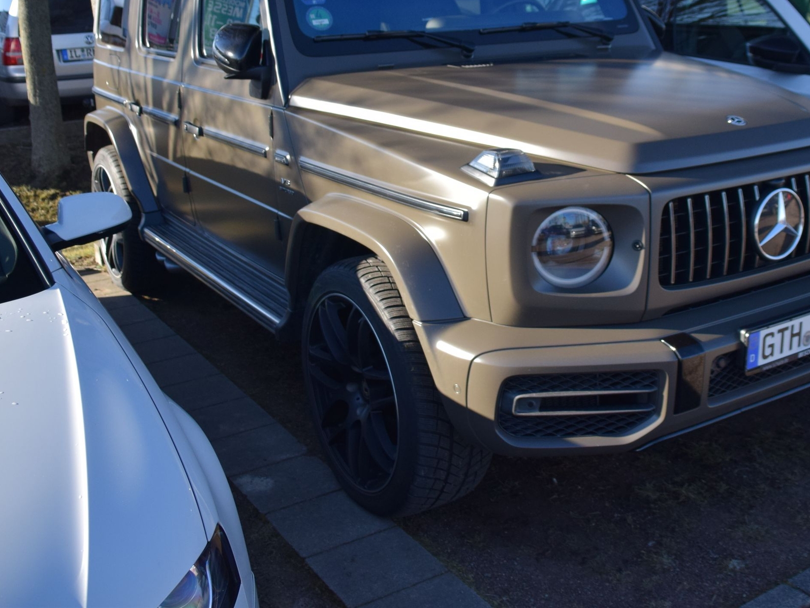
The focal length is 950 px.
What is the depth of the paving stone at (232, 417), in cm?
398.2
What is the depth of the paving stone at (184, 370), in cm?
450.4
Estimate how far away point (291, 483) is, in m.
3.44
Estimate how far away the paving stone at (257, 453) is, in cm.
370.7
